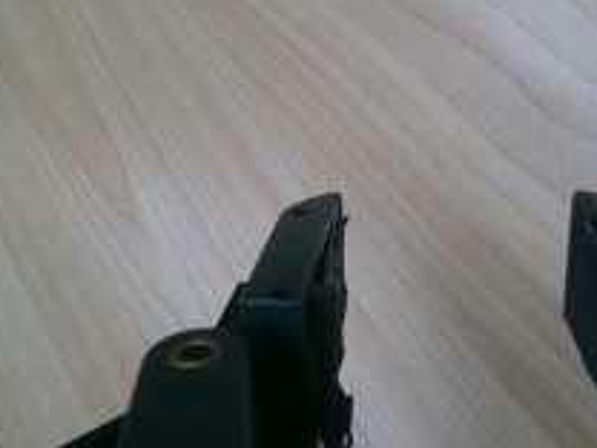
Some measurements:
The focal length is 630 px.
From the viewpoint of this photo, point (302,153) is 7in away.
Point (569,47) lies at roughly 6in from the camera.
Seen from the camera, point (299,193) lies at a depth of 7in.
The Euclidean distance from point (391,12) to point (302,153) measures 2in.
